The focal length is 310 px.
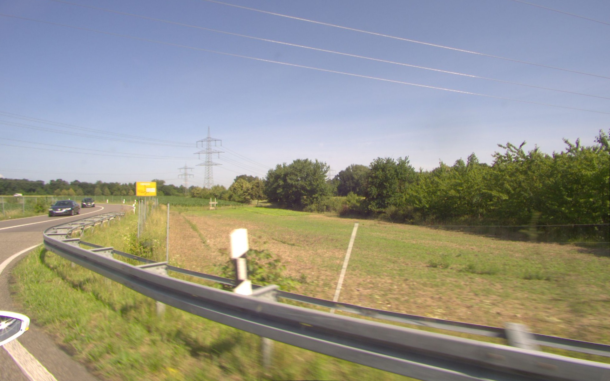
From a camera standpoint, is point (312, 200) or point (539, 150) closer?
point (539, 150)

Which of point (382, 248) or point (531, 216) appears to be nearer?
point (382, 248)

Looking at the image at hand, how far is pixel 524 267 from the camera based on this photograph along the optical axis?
10755 mm

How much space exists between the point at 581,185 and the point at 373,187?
20224mm

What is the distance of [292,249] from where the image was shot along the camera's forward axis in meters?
14.6

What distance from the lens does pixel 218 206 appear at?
69478 mm

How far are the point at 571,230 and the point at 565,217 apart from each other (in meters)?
1.90

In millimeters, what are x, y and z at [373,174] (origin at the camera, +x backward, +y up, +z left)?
(-36825, 2448, -8012)

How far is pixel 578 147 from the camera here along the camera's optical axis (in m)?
17.0

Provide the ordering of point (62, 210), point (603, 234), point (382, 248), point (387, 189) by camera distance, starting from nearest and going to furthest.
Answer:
point (382, 248), point (603, 234), point (62, 210), point (387, 189)

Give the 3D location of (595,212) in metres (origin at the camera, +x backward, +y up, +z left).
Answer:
(-17.18, -0.85, -15.99)

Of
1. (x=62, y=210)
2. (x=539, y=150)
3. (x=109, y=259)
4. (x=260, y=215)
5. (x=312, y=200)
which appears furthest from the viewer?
(x=312, y=200)

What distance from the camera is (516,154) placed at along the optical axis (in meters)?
22.4

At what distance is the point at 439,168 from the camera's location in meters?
30.7

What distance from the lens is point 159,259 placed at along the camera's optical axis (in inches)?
343

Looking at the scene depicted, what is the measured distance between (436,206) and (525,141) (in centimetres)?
973

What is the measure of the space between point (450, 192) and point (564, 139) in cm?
1094

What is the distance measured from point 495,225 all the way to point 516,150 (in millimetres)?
5208

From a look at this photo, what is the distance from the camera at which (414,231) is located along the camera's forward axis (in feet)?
73.3

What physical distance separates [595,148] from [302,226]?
20466 millimetres

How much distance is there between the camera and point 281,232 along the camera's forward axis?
890 inches

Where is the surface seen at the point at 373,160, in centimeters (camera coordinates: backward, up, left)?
(-3803, 420, -827)

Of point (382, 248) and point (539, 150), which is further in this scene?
point (539, 150)
